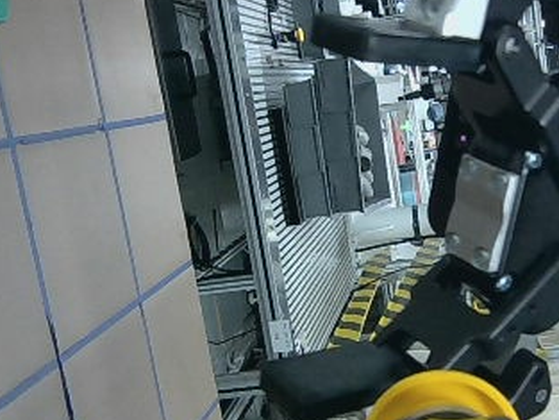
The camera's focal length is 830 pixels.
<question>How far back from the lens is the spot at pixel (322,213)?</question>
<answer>235.0 cm</answer>
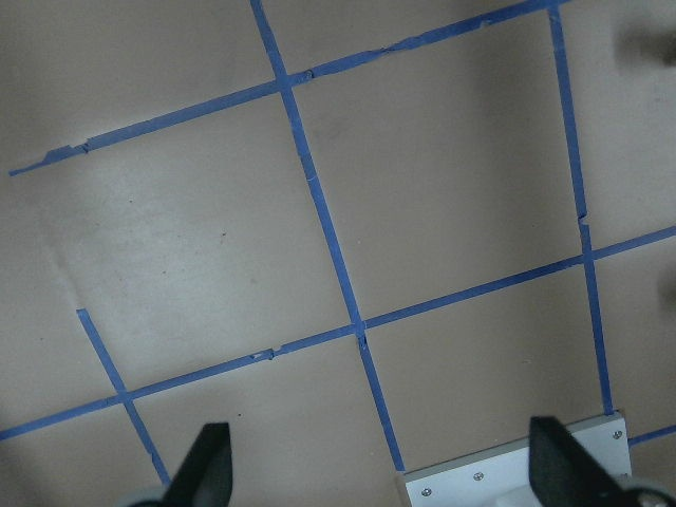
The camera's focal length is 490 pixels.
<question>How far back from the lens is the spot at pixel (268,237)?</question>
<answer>45.7 cm</answer>
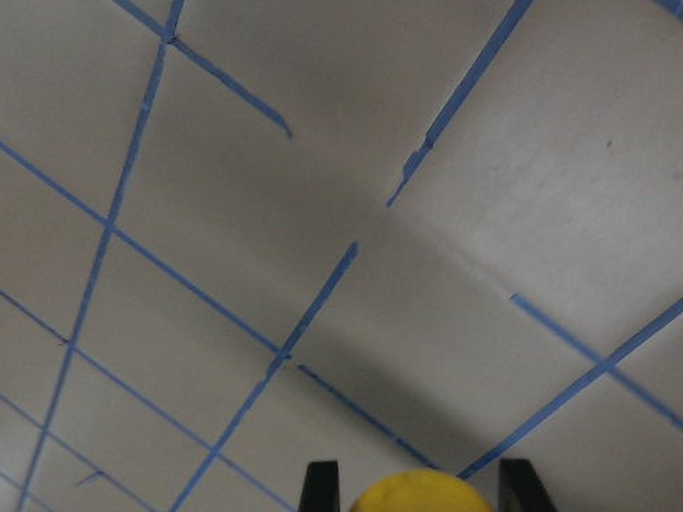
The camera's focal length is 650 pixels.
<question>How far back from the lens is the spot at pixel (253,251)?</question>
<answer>65.7 cm</answer>
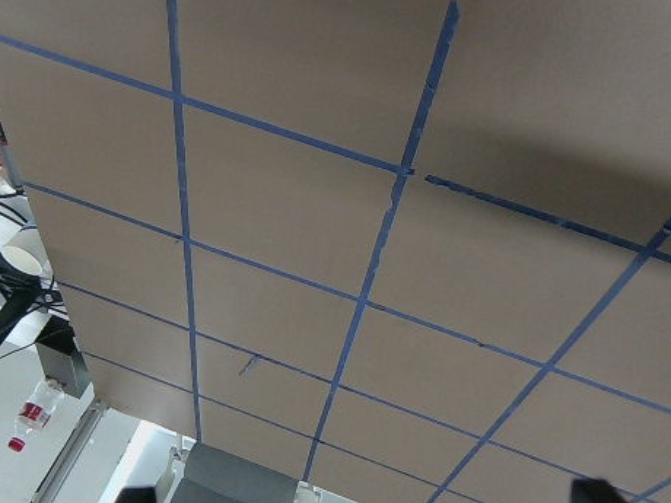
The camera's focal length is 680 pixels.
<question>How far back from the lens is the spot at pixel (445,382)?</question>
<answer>93.7 cm</answer>
